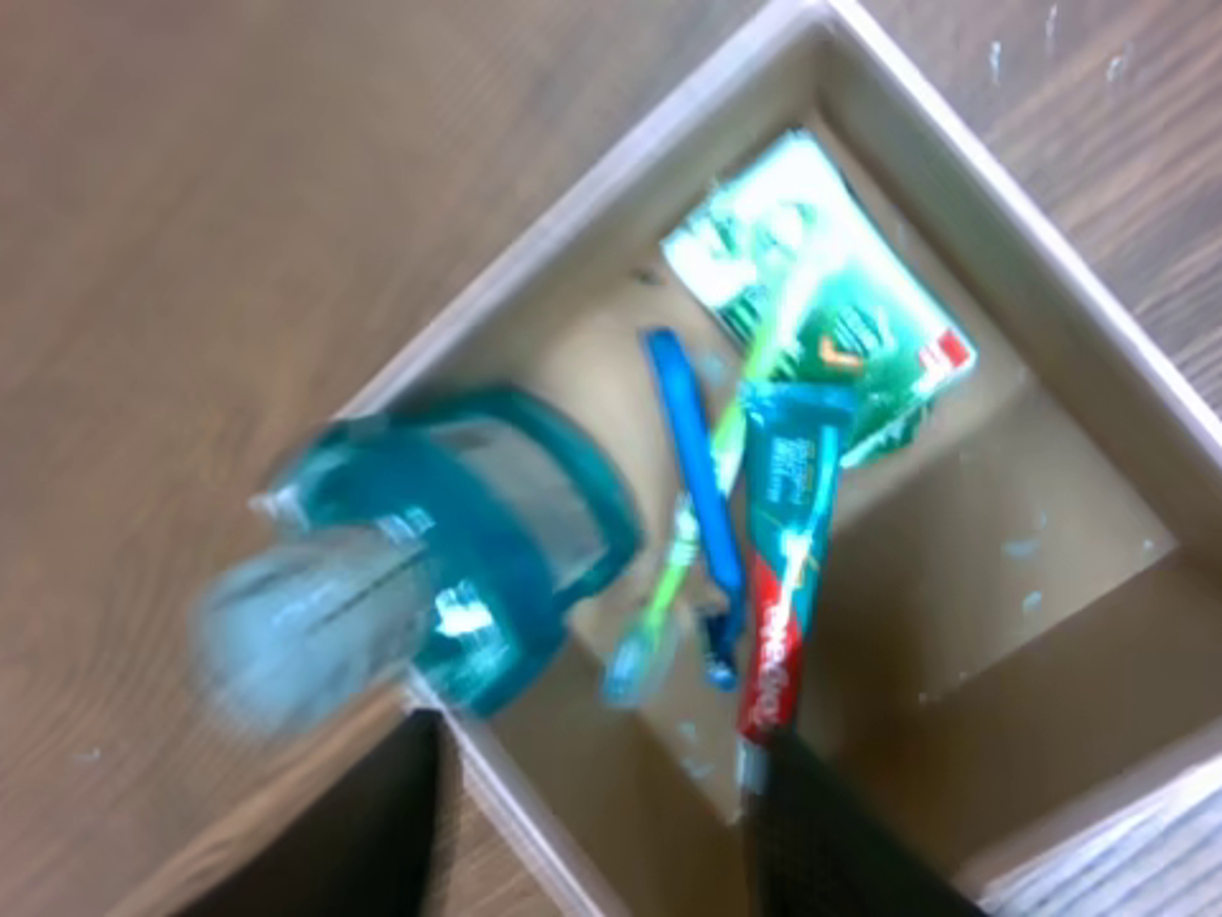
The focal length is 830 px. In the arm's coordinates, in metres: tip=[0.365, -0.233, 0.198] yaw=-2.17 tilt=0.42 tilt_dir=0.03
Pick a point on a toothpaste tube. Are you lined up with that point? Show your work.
Toothpaste tube: pixel (800, 416)
Going straight down, the gripper lands at: (732, 506)
Gap right in the image ≈ 0.020 m
Gap up in the image ≈ 0.029 m
Image right, in the arm's axes = (cos(yaw), sin(yaw)) = (cos(-2.17), sin(-2.17)) = (-0.564, -0.826)
Image up, in the arm's axes = (-sin(yaw), cos(yaw)) = (0.826, -0.564)
Move = gap right × image right + gap up × image up = 0.020 × (-0.564, -0.826) + 0.029 × (0.826, -0.564) = (0.013, -0.033) m
Goal = tip + move = (0.365, -0.233) + (0.013, -0.033) = (0.378, -0.266) m
Length of the move = √(0.013² + (-0.033)²) = 0.035 m
Lined up (within 0.02 m)? 0.035 ≥ 0.02, so no
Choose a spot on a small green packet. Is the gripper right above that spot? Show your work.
Small green packet: pixel (782, 258)
Going straight down, the gripper lands at: (732, 506)
Gap right in the image ≈ 0.014 m
Gap up in the image ≈ 0.076 m
Image right, in the arm's axes = (cos(yaw), sin(yaw)) = (cos(-2.17), sin(-2.17)) = (-0.564, -0.826)
Image up, in the arm's axes = (-sin(yaw), cos(yaw)) = (0.826, -0.564)
Move = gap right × image right + gap up × image up = 0.014 × (-0.564, -0.826) + 0.076 × (0.826, -0.564) = (0.055, -0.054) m
Goal = tip + move = (0.365, -0.233) + (0.055, -0.054) = (0.420, -0.287) m
Length of the move = √(0.055² + (-0.054)²) = 0.077 m
Lined up (within 0.02 m)? 0.077 ≥ 0.02, so no
